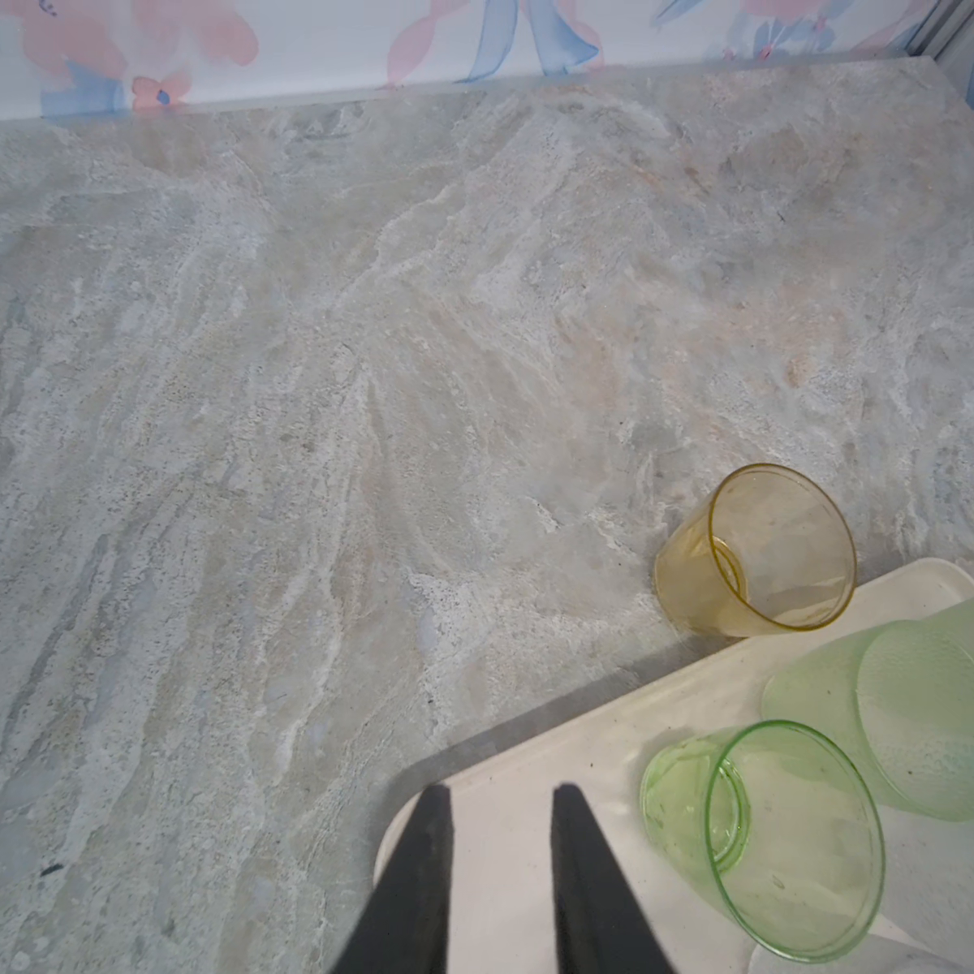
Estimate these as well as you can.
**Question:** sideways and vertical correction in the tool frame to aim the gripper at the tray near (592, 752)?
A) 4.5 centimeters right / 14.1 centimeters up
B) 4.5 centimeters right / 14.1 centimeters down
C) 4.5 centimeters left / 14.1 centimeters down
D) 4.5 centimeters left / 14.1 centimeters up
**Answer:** B

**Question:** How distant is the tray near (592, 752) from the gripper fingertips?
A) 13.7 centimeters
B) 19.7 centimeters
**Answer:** B

